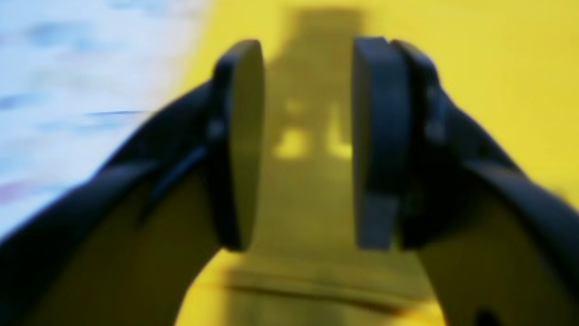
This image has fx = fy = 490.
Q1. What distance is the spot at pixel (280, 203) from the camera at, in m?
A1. 0.215 m.

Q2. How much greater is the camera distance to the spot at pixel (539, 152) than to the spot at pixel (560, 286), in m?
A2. 0.130 m.

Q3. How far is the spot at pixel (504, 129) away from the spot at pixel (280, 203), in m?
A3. 0.097 m.

